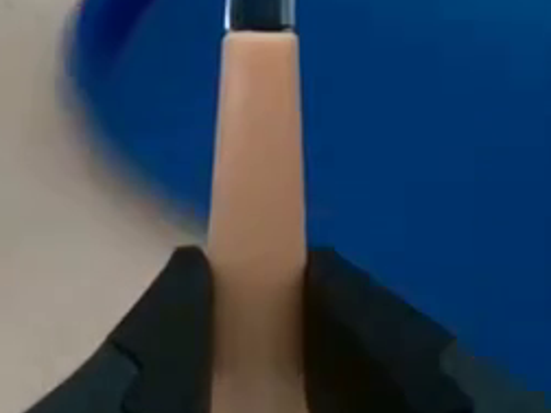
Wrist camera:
point (486, 261) distance from lens (inches) = 13
Distance (point (132, 110), point (486, 261)) (inches) = 7
point (403, 324) ↔ point (499, 352) distance (inches) = 10
point (132, 110) observed depth (inches) = 12
